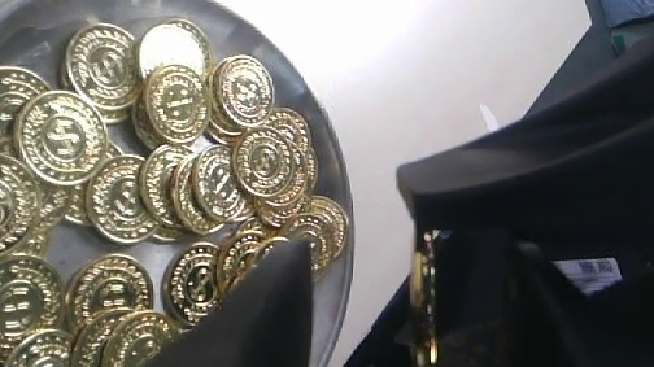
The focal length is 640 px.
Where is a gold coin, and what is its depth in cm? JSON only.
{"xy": [60, 131], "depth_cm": 23.0}
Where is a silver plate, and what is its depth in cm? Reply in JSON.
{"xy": [36, 25], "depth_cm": 23.2}
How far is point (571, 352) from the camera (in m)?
0.080
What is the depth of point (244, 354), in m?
0.078
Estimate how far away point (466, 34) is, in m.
0.535
